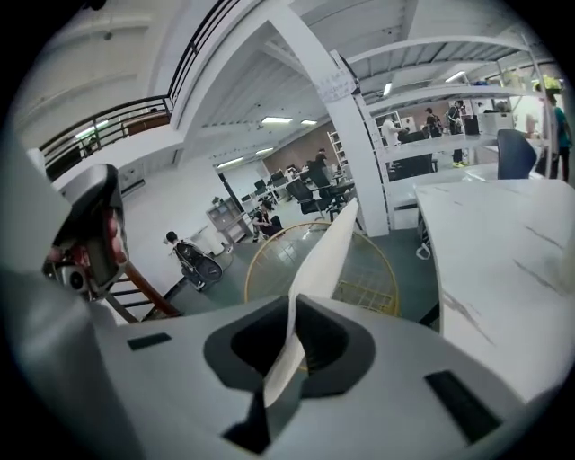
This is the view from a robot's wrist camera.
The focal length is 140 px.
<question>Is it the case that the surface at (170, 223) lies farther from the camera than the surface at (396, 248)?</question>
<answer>yes</answer>
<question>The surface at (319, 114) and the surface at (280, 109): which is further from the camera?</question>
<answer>surface at (319, 114)</answer>
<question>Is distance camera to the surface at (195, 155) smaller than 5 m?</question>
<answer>yes</answer>
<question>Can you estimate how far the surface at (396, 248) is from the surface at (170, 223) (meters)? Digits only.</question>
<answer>3.93</answer>
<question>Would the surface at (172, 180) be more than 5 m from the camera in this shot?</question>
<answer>no</answer>
